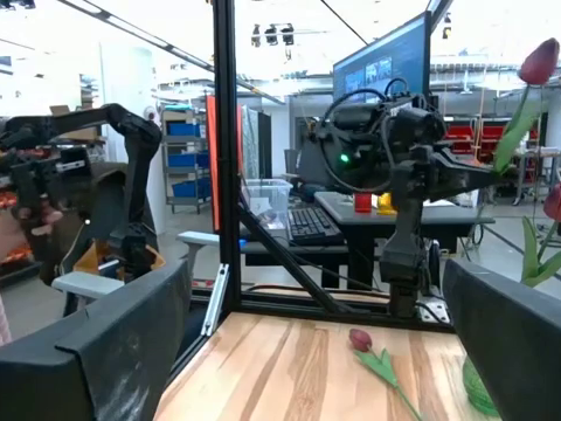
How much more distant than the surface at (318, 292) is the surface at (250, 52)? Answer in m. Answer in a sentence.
It's 4.42 metres deeper.
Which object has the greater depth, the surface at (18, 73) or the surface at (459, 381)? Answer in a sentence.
The surface at (18, 73) is the farther one.
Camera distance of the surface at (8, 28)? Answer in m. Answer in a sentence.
I'd estimate 4.00 metres.
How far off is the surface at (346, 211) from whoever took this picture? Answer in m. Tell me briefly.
Close to 1.28 metres.
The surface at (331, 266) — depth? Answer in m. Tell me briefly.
Depth: 1.12 metres.
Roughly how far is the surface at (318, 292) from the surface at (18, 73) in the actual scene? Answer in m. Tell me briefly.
Around 4.78 metres, point to point.
